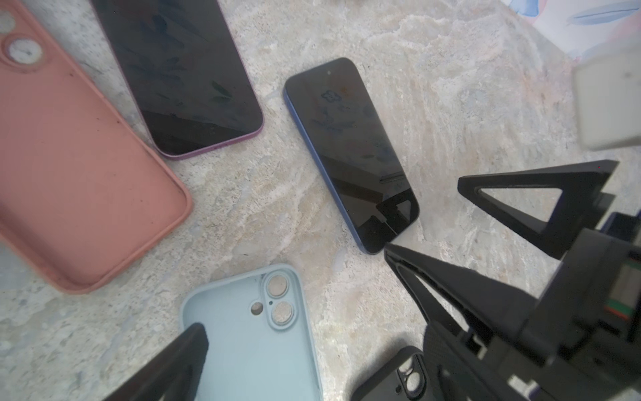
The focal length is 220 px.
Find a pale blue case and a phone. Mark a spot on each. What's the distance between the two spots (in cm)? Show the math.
Pale blue case: at (261, 364), depth ≈ 15.0 cm
Phone: at (328, 101), depth ≈ 17.9 cm
Gap in the image plane ≈ 18.3 cm
Depth gap = 17.9 - 15.0 = 2.9 cm
Distance = sqrt(gap in the image plane^2 + depth gap^2) = sqrt(18.3^2 + 2.9^2) = 18.5 cm
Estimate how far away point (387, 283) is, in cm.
19.5
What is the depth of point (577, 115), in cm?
36.3
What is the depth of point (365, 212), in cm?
18.5
